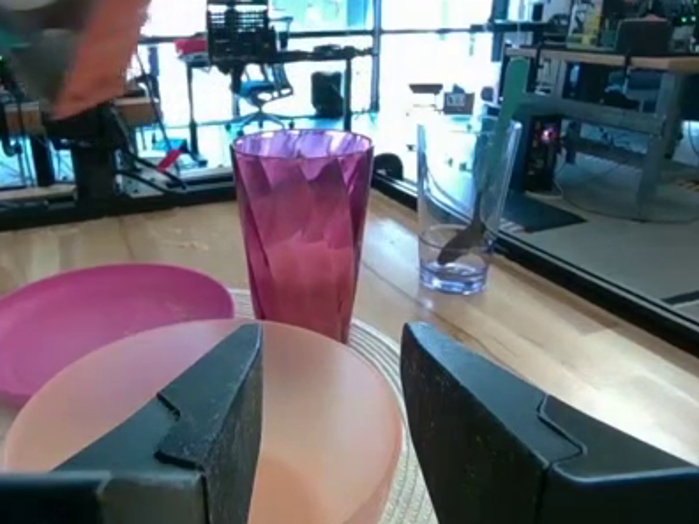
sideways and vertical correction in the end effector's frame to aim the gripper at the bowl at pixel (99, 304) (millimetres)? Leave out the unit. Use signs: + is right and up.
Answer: (-171, -149)
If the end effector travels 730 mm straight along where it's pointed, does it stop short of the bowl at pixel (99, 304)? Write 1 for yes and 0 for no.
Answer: 0
